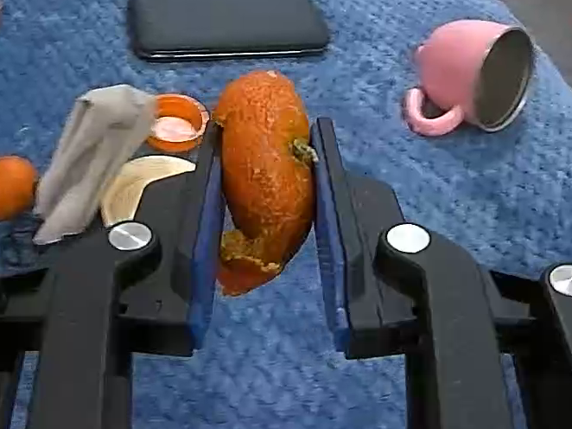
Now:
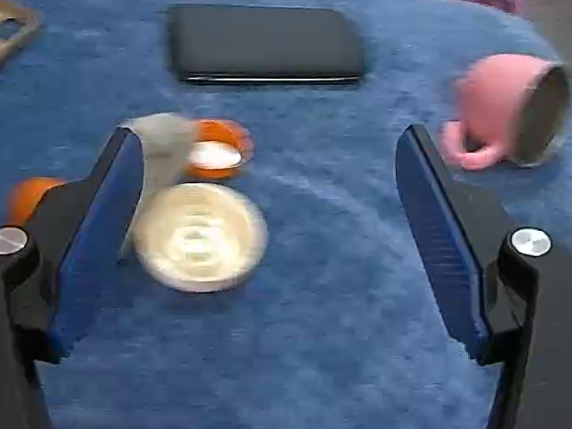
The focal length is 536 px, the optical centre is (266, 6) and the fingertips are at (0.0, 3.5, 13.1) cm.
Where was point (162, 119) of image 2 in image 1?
[116, 93]
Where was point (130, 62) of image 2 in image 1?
[95, 44]
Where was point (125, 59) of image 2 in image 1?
[89, 40]
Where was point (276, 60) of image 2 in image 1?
[238, 35]
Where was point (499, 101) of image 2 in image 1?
[459, 67]
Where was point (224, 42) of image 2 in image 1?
[185, 20]
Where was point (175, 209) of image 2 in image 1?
[136, 181]
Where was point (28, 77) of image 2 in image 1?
out of view
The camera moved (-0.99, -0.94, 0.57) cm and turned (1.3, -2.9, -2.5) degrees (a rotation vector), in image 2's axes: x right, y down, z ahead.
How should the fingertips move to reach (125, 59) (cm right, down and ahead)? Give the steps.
In image 1: (89, 40)
Lens distortion: small
Without the rotation = (89, 40) rotated by (-1.3, 2.9, 2.5) degrees = (117, 45)
Disparity in y = 45 - 59 = -14 px
Pixels from centre = 45 - 6 = 39 px
Depth = (focal length * move down - pixels from centre * move ahead) / disparity = (536 * (-0.94) - 39 * 0.57) / (-14) = (-503.84 - 22.23) / (-14) = -526.07 / (-14) = 37.6 cm
Right of the camera ≈ -10.2 cm
Down from the camera ≈ 3.8 cm
Offset = (right, down, depth) - fingertips = (-10.2, 3.8, 37.6) - (0.0, 3.5, 13.1) = (-10.2, 0.3, 24.5) cm
Between the fingers? no
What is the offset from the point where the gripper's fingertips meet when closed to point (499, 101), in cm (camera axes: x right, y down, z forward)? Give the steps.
In image 1: (459, 67)
Lens distortion: too large to triangulate
Estimated depth ≈ 33.7 cm
Right of the camera ≈ 15.9 cm
Down from the camera ≈ 6.5 cm
Offset = (right, down, depth) - fingertips = (15.9, 6.5, 33.7) - (0.0, 3.5, 13.1) = (15.9, 3.0, 20.6) cm
Between the fingers? no
